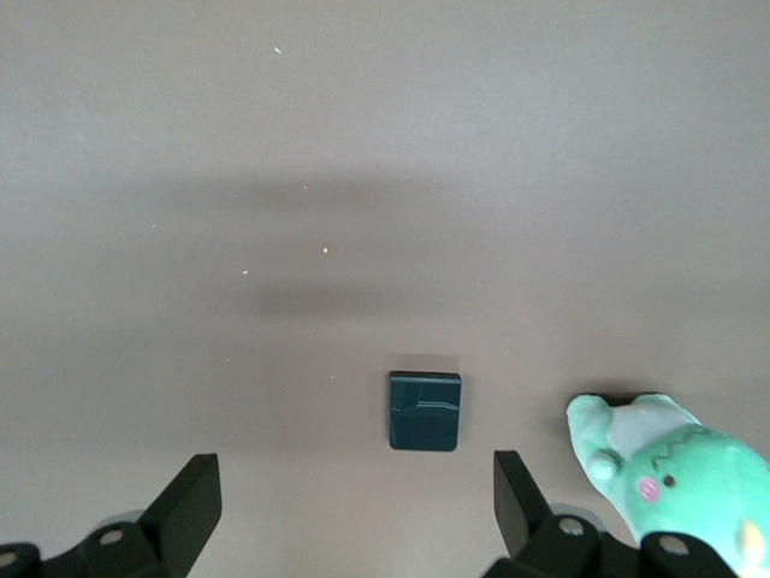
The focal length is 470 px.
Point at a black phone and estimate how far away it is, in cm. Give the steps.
Location: (424, 412)
Endpoints: (389, 410), (458, 413)
Apparent size = sqrt((458 - 389)^2 + (413 - 410)^2) = 69 px
Physical size: about 7.1 cm
Distance from the camera = focal length * physical size / apparent size = 470 * 7.1 / 69 = 48.4 cm
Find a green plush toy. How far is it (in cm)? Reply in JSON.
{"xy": [673, 476], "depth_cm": 32.3}
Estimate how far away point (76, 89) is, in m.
0.419
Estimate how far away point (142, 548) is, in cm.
9.9
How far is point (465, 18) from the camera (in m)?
0.386
